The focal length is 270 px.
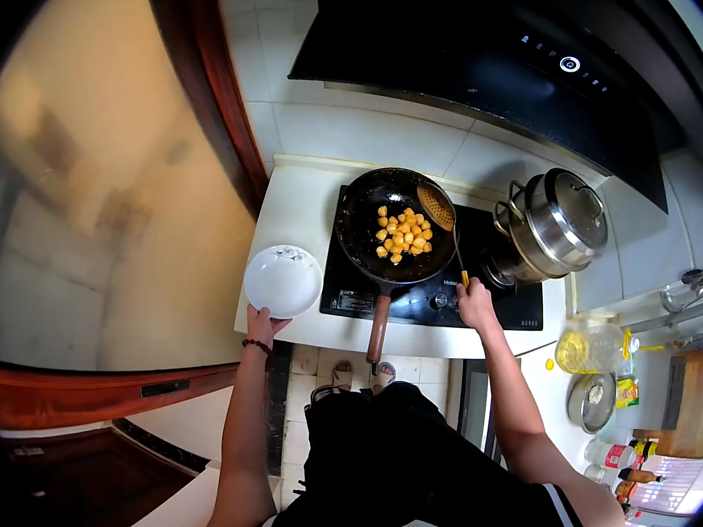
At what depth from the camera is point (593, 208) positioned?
18.10 inches

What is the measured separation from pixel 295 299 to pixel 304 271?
0.251 feet

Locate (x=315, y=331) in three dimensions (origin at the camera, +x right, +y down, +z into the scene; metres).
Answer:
(-0.103, 0.194, 0.748)

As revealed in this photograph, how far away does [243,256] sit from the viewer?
812mm

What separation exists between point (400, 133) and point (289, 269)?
1.653 ft

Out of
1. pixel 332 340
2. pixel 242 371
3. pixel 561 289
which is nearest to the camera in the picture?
pixel 242 371

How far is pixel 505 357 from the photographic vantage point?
393mm

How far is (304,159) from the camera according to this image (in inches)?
34.73

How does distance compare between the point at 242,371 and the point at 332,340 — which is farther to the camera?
the point at 332,340

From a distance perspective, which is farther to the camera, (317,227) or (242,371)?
(317,227)

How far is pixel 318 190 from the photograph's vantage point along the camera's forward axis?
0.868 metres

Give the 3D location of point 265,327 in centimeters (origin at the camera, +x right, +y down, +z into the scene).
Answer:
(-18.5, 13.8, 54.8)

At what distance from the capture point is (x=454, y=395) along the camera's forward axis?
50.37 inches

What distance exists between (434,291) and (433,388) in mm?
952

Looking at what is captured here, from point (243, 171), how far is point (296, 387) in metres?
1.183

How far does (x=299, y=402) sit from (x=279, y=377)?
0.188 meters

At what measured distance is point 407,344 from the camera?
2.408 feet

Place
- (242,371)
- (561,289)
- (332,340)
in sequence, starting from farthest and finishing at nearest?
(561,289)
(332,340)
(242,371)

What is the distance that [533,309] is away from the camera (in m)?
1.112

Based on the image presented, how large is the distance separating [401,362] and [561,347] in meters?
0.962

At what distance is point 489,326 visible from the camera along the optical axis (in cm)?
42.9

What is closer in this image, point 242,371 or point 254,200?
point 242,371

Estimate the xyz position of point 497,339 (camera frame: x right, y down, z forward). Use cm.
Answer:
(25.7, 13.7, 41.5)
